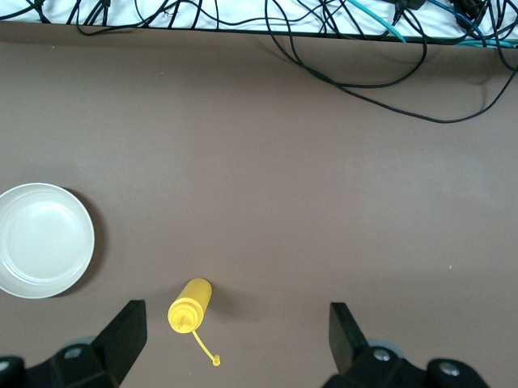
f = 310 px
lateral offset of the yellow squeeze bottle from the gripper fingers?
left 85 millimetres
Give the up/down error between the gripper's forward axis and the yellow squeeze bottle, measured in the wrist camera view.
down 123 millimetres
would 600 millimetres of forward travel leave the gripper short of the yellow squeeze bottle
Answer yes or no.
no
